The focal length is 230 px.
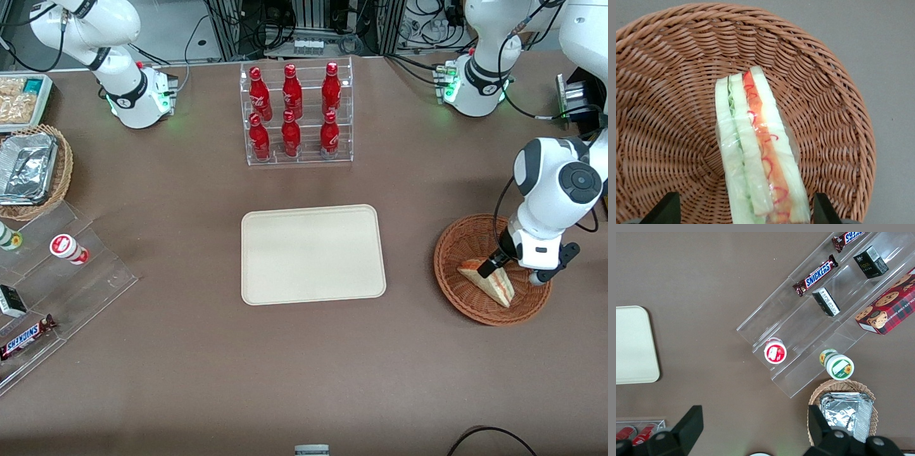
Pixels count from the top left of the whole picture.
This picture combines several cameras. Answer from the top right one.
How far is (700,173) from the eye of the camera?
0.806 ft

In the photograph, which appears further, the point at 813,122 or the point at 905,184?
the point at 905,184

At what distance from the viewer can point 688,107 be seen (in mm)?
241

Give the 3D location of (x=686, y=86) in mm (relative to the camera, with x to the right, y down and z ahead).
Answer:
(-82, -27, 239)

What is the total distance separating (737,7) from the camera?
0.198 m

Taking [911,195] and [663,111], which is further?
[911,195]

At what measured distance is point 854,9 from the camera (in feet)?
0.867

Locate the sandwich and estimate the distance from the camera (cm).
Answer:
[755, 168], 14.3 cm

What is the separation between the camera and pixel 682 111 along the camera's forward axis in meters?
0.241

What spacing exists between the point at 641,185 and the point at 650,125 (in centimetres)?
6.6

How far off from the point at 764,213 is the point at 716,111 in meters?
0.086

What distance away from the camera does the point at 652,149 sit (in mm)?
239

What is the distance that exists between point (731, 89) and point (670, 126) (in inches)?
3.80

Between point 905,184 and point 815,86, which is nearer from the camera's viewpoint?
point 815,86

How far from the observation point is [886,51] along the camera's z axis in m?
0.269

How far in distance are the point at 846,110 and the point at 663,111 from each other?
0.184m

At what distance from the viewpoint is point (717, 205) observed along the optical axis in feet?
0.808

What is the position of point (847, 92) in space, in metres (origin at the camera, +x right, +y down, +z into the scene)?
(0.074, -0.018, 0.206)
